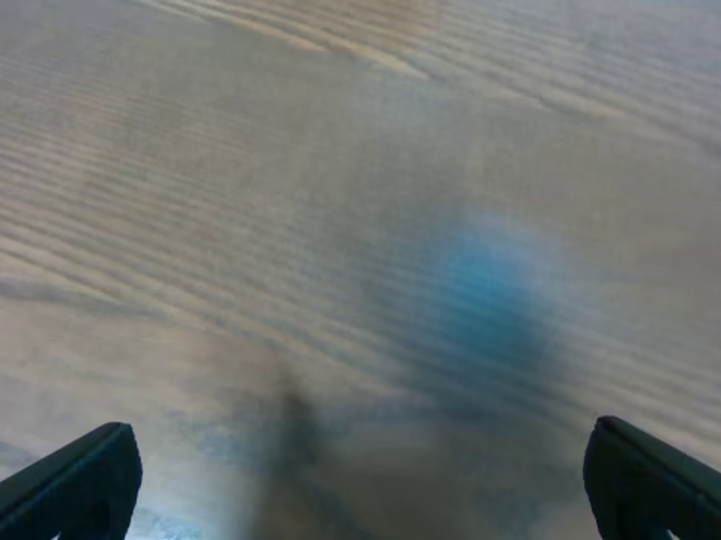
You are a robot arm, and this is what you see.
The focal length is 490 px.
Of the two, point (21, 165) and point (430, 86), the one nearest the camera is point (21, 165).
Seen from the camera, point (445, 485) lies at a depth of 0.182m.
The depth of point (326, 162) is 0.249m.
A string stretched from point (400, 498) to point (538, 132) would measure 0.203m.
Of point (533, 264) and point (538, 132), the camera is farther from point (538, 132).
Measured from the camera, point (400, 498) is 0.179m away.
